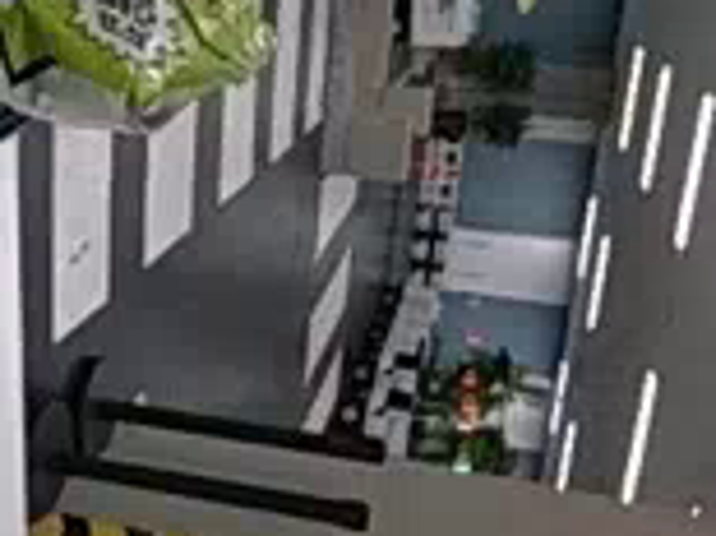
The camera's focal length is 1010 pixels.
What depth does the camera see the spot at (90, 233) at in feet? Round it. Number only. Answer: 9
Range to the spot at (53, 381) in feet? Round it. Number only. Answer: 9
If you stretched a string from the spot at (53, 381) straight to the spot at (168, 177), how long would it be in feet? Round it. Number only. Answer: 3
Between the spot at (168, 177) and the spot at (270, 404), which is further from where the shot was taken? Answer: spot at (270, 404)
